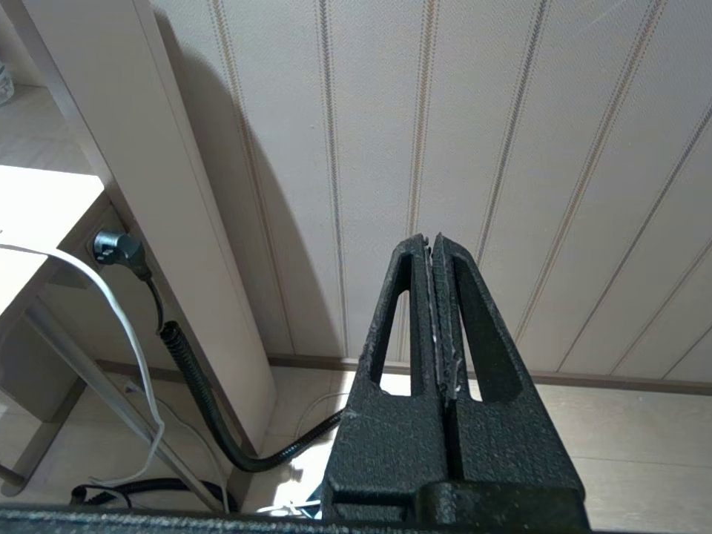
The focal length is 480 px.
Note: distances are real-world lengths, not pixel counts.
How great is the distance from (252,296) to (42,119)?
0.521 meters

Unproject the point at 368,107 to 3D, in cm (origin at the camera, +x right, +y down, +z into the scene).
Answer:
(1.6, -20.5, 61.3)

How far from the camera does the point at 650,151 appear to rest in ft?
1.951

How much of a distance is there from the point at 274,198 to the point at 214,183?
0.316ft

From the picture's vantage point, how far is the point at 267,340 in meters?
1.113

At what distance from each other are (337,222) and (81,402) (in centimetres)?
80.2

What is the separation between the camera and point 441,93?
0.582 m

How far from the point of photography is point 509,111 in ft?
1.919

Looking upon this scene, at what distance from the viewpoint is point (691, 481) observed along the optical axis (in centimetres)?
92.0

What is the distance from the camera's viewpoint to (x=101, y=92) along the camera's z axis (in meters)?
0.445

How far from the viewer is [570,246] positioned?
0.749 meters

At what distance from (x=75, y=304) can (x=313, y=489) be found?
2.039 ft

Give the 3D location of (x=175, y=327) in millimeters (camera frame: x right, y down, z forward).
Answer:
(-223, 75, 602)

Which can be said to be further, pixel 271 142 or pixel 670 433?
pixel 670 433

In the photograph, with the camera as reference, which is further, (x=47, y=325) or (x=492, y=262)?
(x=492, y=262)

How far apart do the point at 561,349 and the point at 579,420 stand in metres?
0.181

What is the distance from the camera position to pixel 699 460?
944 millimetres

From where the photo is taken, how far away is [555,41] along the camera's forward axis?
0.513m

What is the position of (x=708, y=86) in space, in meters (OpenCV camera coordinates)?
(0.408, -0.210, 0.521)

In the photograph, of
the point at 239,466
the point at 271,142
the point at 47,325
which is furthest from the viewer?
the point at 239,466

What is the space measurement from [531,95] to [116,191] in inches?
18.75

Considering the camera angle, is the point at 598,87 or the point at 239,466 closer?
the point at 598,87

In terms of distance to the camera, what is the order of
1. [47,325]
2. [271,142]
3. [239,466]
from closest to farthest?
[47,325]
[271,142]
[239,466]
